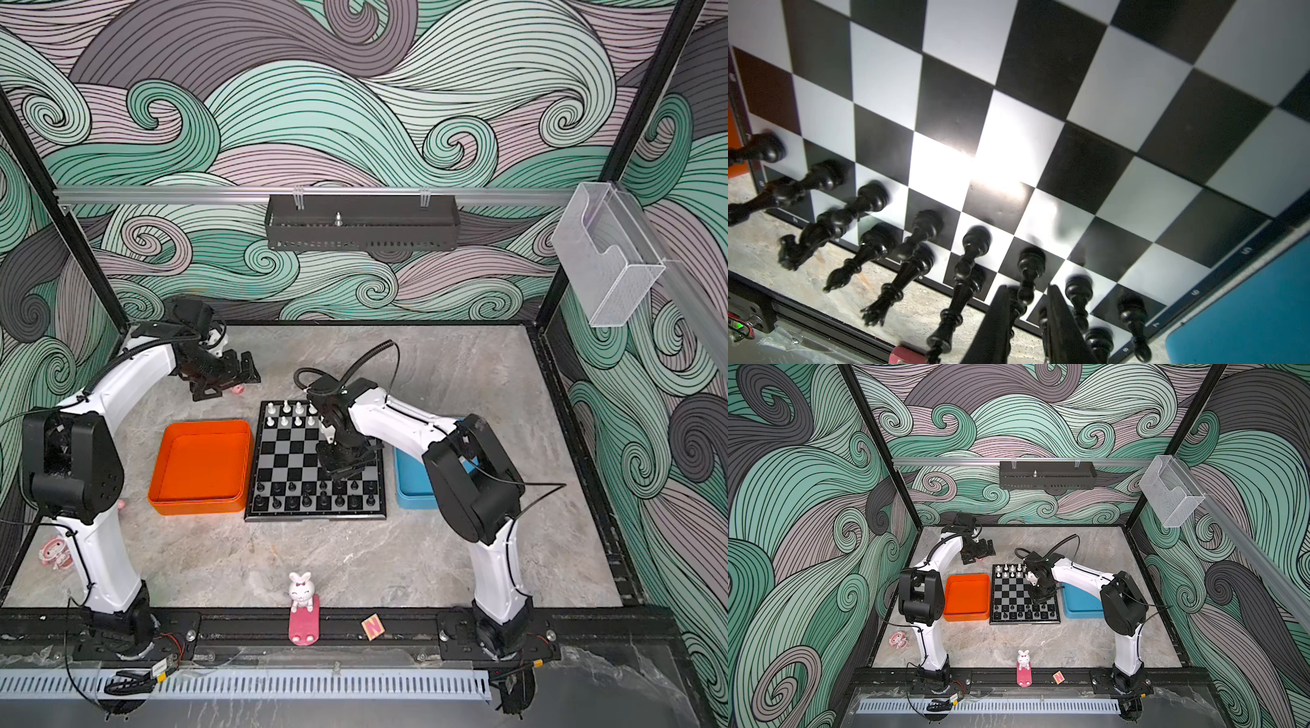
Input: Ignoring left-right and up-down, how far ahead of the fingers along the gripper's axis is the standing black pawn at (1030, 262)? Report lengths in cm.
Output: 2.0 cm
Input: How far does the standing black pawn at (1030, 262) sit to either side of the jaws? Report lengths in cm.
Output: right by 0.3 cm
